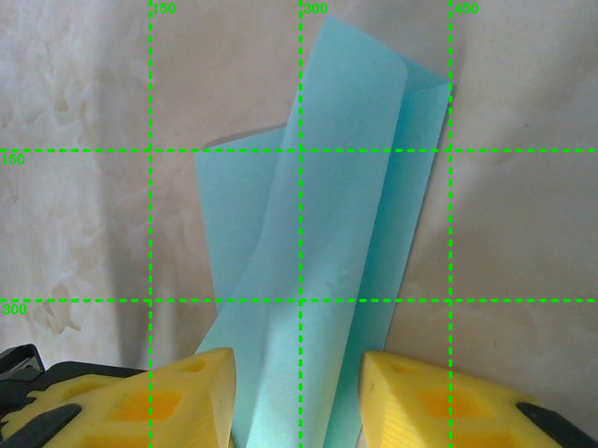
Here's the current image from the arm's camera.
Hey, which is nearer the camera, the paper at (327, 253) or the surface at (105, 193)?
Looking at the paper at (327, 253) and the surface at (105, 193), the camera sits closer to the paper at (327, 253).
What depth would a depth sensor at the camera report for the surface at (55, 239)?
The depth of the surface at (55, 239) is 19.4 centimeters.
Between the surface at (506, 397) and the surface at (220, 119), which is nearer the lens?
Comparing the surface at (220, 119) with the surface at (506, 397), the nearer to the camera is the surface at (506, 397).
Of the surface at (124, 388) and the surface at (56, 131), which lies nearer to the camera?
From the camera's viewpoint, the closer of the surface at (124, 388) and the surface at (56, 131) is the surface at (124, 388).
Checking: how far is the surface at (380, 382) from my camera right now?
The estimated depth of the surface at (380, 382) from the camera is 7.8 centimeters.
